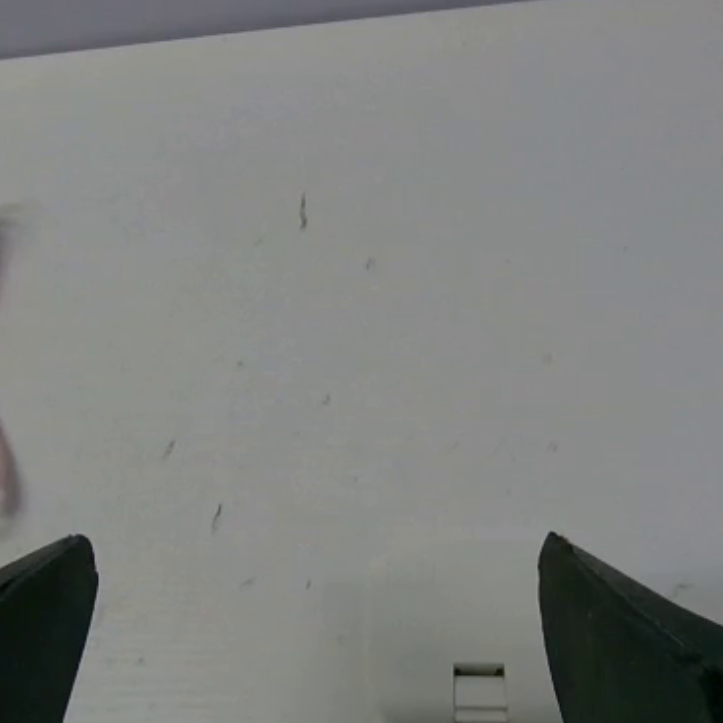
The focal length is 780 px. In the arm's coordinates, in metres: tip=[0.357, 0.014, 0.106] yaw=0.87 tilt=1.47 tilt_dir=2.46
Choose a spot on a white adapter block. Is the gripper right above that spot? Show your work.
White adapter block: pixel (456, 653)
Where the gripper would land: (366, 711)
Offset right in the picture ≈ 0.028 m
Offset up in the picture ≈ 0.017 m
Picture right, in the arm's axes = (cos(yaw), sin(yaw)) = (cos(0.87), sin(0.87)) = (0.645, 0.764)
Picture up, in the arm's axes = (-sin(yaw), cos(yaw)) = (-0.764, 0.645)
Move = offset right · picture right + offset up · picture up = 0.028 · (0.645, 0.764) + 0.017 · (-0.764, 0.645) = (0.005, 0.032) m
Target = tip + move = (0.357, 0.014) + (0.005, 0.032) = (0.362, 0.046) m
Distance to move = √(0.005² + 0.032²) = 0.032 m
Lined up (within 0.02 m)? 0.032 ≥ 0.02, so no
